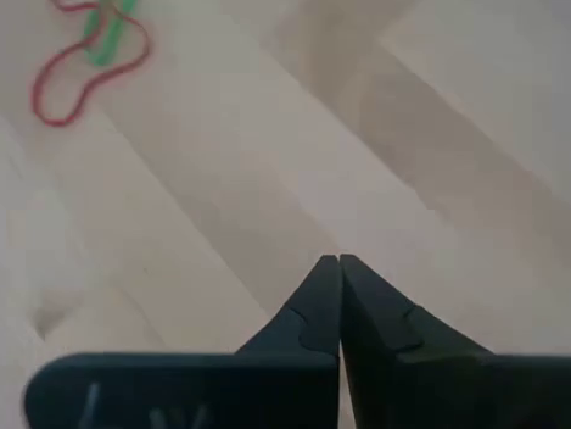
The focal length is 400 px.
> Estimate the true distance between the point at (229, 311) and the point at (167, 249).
Estimated: 4.6 cm.
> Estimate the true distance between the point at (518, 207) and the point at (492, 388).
Estimated: 17.7 cm.
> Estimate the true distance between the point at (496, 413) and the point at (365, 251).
Estimated: 15.5 cm.
